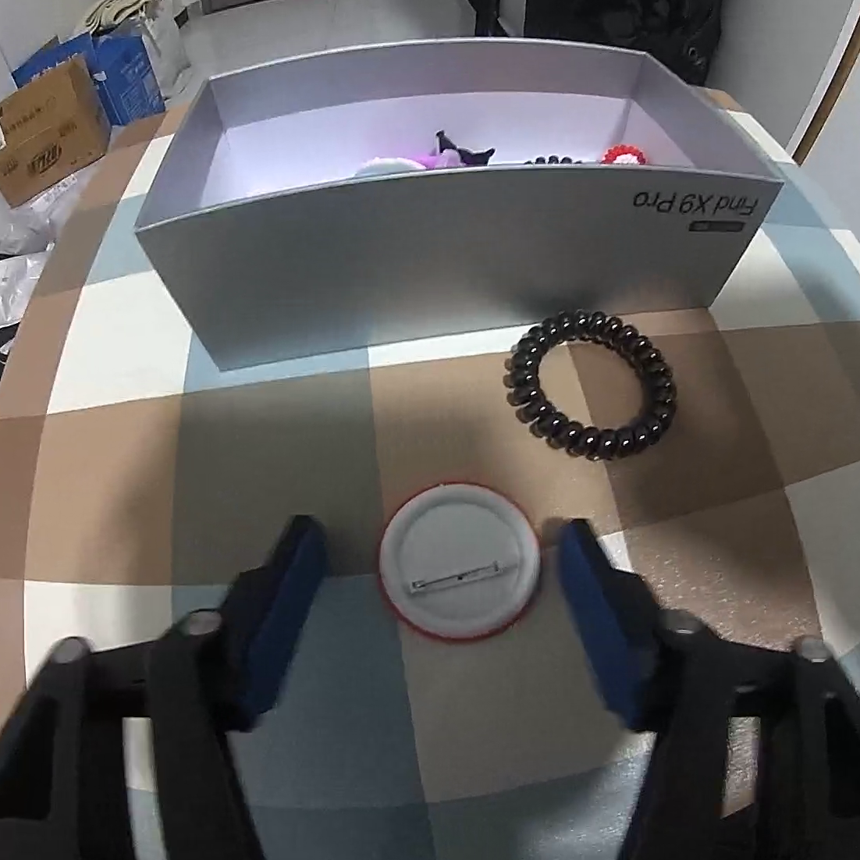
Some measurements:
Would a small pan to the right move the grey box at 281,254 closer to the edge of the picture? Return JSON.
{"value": "yes"}
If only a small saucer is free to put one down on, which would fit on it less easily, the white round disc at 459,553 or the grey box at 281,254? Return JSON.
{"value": "the grey box"}
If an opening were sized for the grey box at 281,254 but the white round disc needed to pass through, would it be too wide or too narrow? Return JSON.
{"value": "too wide"}
